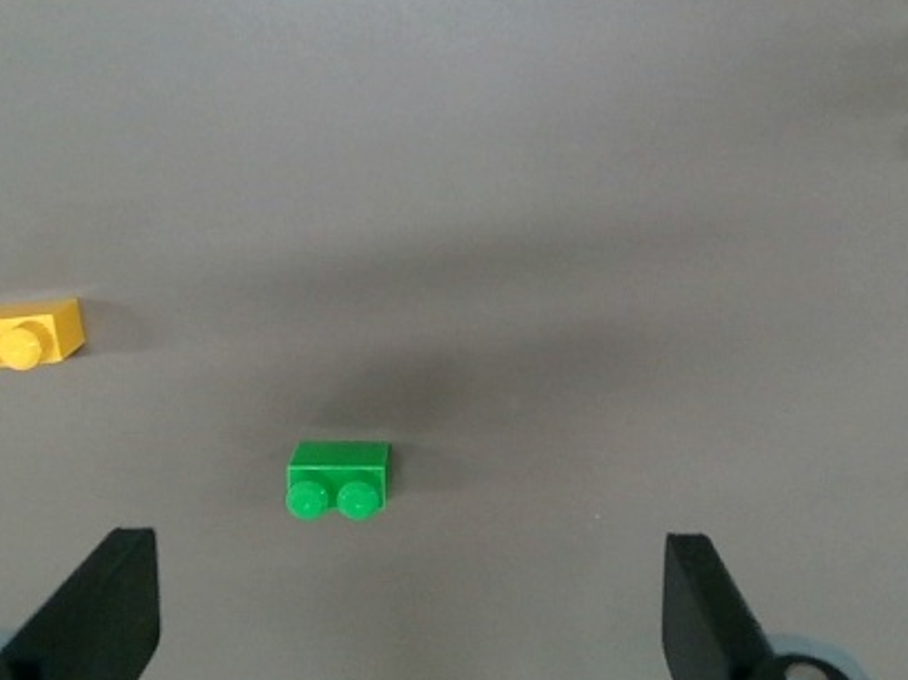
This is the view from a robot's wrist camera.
1. Given the yellow block seen at <16, 337>, is the green two-stud brick seen at <342, 477> left or right of it in the image?
Right
2. Image-space vertical direction needed to move the green two-stud brick seen at <342, 477> onto the yellow block seen at <16, 337>: up or down?
Up
3. If the gripper moves 17 centimeters forward, will its fingertips overshoot the yellow block seen at <16, 337>? Write 1 for yes and 0 for no.
0
